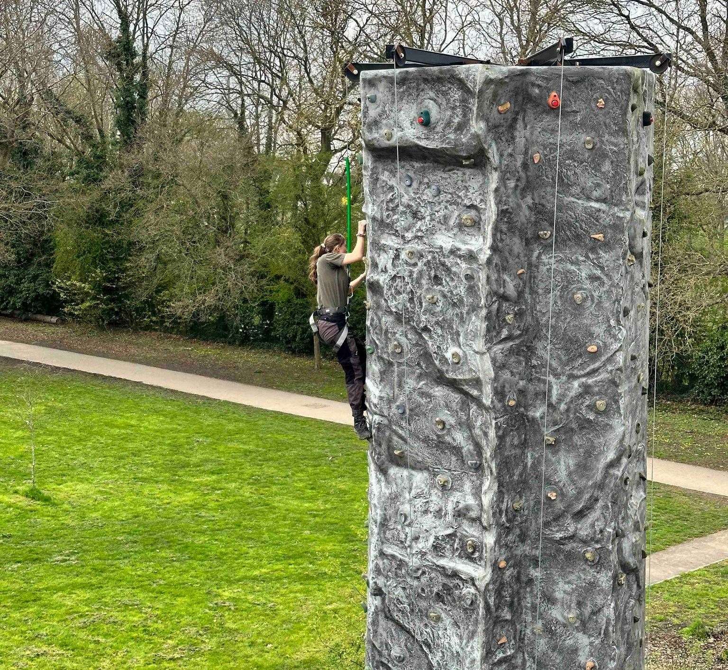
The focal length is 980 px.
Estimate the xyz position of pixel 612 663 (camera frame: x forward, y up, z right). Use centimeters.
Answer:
(480, -161, 122)

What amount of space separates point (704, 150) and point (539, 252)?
12.6 m

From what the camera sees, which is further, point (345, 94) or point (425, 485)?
point (345, 94)

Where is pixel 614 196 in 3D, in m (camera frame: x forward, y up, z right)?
(4.58, 0.65, 1.17)

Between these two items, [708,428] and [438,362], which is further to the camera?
[708,428]

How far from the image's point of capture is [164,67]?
26656 mm

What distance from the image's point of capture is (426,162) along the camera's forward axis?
473 centimetres

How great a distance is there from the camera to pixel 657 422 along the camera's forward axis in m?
16.9

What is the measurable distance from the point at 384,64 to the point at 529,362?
1.64 m

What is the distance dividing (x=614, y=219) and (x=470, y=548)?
171 centimetres

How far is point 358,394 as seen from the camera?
6871 mm

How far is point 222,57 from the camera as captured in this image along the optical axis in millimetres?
24062

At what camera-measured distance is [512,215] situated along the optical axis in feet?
15.2

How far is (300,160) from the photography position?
19.5 meters

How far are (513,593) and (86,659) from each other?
444 centimetres

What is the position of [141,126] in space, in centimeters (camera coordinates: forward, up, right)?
(2431, 517, -553)

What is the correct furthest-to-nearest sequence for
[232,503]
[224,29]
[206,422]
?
[224,29] > [206,422] > [232,503]

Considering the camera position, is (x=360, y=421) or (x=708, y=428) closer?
(x=360, y=421)

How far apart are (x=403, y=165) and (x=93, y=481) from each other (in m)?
9.09

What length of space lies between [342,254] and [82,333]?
20.1m

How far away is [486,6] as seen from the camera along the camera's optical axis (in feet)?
63.8

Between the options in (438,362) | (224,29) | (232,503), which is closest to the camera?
(438,362)

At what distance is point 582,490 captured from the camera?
4.75 meters
